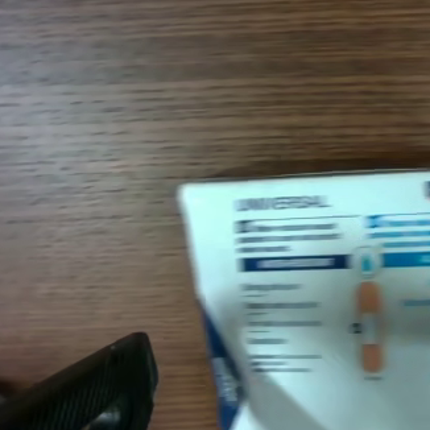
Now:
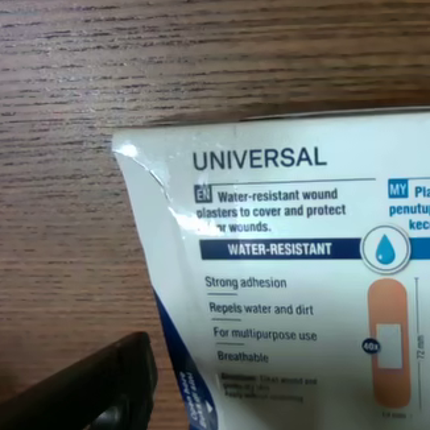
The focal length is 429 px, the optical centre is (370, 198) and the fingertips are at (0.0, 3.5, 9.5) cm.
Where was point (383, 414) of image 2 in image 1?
[365, 378]
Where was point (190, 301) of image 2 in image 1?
[231, 302]
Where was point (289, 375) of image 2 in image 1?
[301, 352]
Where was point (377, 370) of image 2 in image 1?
[361, 346]
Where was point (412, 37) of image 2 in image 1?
[380, 115]
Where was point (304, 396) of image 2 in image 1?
[311, 368]
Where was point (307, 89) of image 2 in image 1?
[304, 150]
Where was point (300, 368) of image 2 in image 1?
[308, 347]
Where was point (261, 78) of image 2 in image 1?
[269, 142]
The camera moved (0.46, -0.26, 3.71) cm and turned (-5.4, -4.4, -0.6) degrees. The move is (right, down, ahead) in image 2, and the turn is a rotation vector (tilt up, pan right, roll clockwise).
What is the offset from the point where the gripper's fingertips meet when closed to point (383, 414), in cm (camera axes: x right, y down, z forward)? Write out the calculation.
In image 1: (365, 378)
Lens distortion: small
Corrected for the turn = (365, 378) rotated by (5.4, 4.4, 0.6) degrees = (396, 333)
Parallax in y = 333 - 414 = -81 px
Pixels from centre = 333 - 198 = 135 px
Depth = (focal length * move down - pixels from centre * move ahead) / parallax = (429 * (-0.26) - 135 * 3.71) / (-81) = (-111.54 - 500.85) / (-81) = -612.39 / (-81) = 7.6 cm
Right of the camera = (x - centre x) * depth / focal length = (383 - 370) * 7.6 / 429 = 0.2 cm
Down from the camera = (y - centre y) * depth / focal length = (414 - 198) * 7.6 / 429 = 3.8 cm
From the fingertips = (right, down, depth) - fingertips = (0.2, 3.8, 7.6) - (0.0, 3.5, 9.5) = (0.2, 0.3, -1.9) cm
Is that point where the fingertips would close? yes
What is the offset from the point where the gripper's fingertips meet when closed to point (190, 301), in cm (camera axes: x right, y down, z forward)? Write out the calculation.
In image 1: (231, 302)
Lens distortion: small
Corrected for the turn = (231, 302) rotated by (5.4, 4.4, 0.6) degrees = (268, 257)
Parallax in x = 268 - 190 = 78 px
Pixels from centre = 268 - 370 = -102 px
Depth = (focal length * move right - pixels from centre * move ahead) / parallax = (429 * 0.46 - (-102) * 3.71) / 78 = (197.34 - (-378.42)) / 78 = 575.76 / 78 = 7.4 cm
Right of the camera = (x - centre x) * depth / focal length = (190 - 370) * 7.4 / 429 = -3.1 cm
Down from the camera = (y - centre y) * depth / focal length = (301 - 198) * 7.4 / 429 = 1.8 cm
From the fingertips = (right, down, depth) - fingertips = (-3.1, 1.8, 7.4) - (0.0, 3.5, 9.5) = (-3.1, -1.7, -2.1) cm
Is that point where the fingertips would close? no
